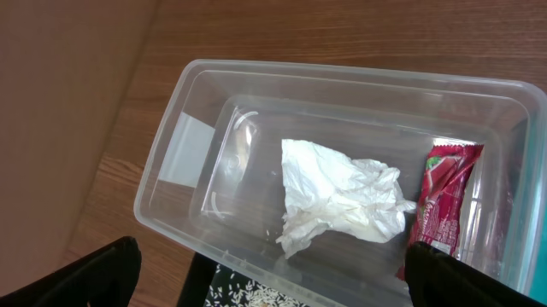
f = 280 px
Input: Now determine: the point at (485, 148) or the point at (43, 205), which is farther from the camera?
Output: The point at (43, 205).
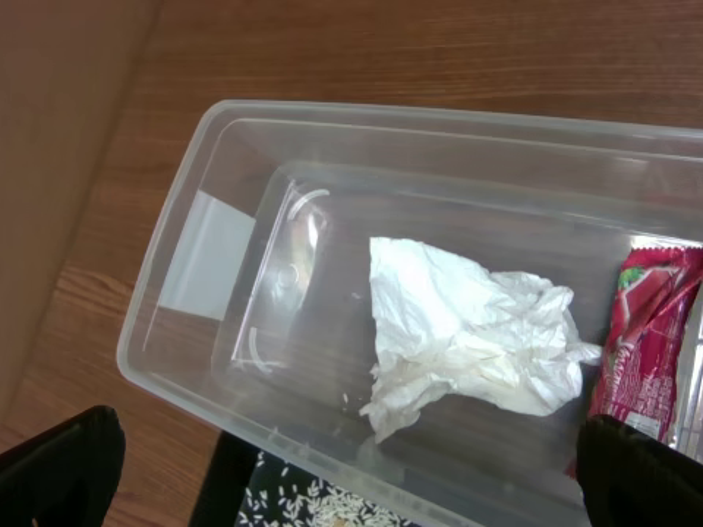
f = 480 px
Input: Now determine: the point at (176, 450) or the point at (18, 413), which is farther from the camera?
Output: The point at (18, 413).
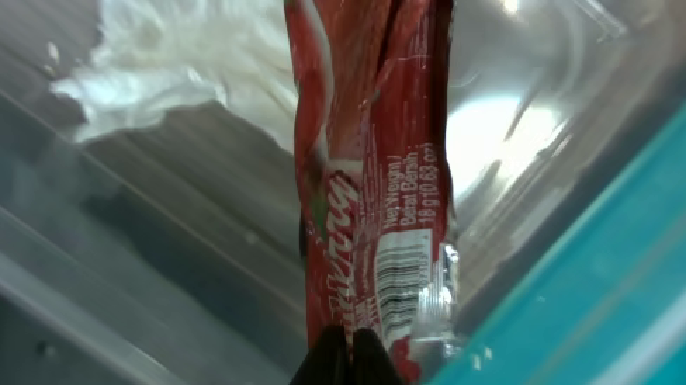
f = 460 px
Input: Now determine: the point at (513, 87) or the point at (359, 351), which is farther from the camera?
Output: The point at (513, 87).
